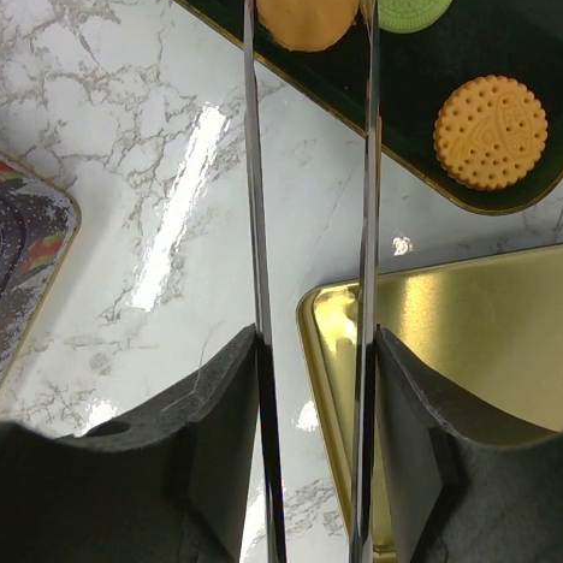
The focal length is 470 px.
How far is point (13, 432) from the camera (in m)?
0.034
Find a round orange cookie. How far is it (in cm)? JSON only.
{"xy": [490, 135], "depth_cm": 20.2}
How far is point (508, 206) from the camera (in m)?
0.203
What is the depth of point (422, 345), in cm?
24.4
